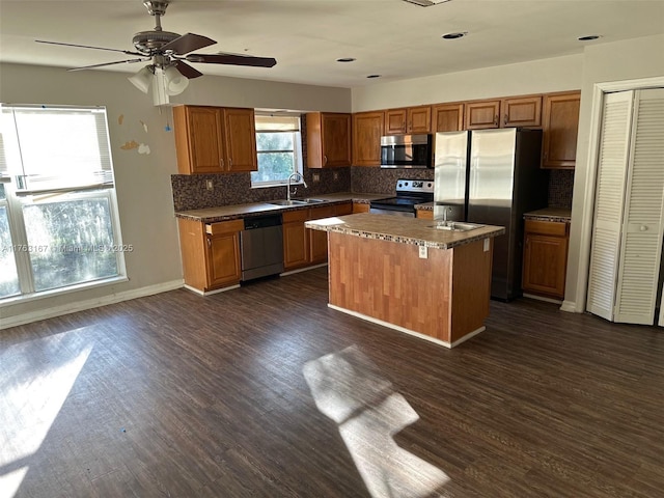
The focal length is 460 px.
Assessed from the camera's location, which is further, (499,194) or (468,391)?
(499,194)

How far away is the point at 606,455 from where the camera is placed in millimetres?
2379

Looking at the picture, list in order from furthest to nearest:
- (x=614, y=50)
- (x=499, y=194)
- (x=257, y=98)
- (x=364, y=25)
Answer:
(x=257, y=98) → (x=499, y=194) → (x=614, y=50) → (x=364, y=25)

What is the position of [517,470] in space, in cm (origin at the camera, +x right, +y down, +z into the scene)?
(93, 111, 228)

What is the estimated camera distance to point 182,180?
5.40 meters

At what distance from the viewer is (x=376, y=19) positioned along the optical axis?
3061 millimetres

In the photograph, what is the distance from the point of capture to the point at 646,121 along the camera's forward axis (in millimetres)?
3723

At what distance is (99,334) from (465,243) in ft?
10.9

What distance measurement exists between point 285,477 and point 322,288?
10.4ft

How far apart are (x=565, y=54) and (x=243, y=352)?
4130 mm

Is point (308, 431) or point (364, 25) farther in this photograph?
point (364, 25)

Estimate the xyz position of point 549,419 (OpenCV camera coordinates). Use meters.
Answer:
(1.28, 1.01, 2.70)

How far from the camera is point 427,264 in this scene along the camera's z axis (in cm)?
369

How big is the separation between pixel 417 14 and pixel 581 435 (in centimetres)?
273

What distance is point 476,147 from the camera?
184 inches

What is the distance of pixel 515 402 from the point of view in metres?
2.89

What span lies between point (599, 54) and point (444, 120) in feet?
6.28

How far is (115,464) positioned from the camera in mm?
2416

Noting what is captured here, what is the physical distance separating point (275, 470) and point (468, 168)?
3577mm

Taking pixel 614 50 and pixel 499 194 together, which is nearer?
pixel 614 50

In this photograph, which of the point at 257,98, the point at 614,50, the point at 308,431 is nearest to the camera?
the point at 308,431

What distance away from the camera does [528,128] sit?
4891 millimetres

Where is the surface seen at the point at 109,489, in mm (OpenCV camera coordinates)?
(-1090, 1177, 2236)
